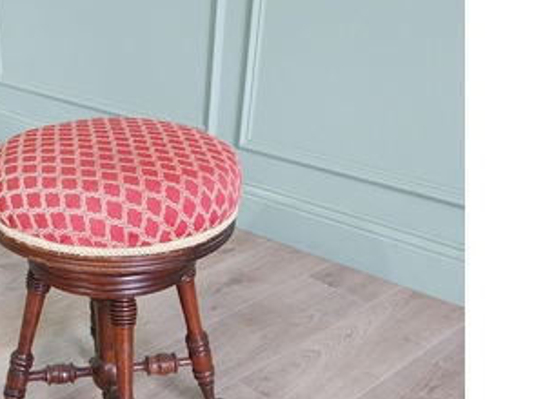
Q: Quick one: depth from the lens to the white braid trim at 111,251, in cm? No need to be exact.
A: It's roughly 129cm from the lens.
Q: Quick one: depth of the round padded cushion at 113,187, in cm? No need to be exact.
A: It's roughly 128cm from the lens.
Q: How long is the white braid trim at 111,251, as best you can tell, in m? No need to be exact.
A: About 0.31m.
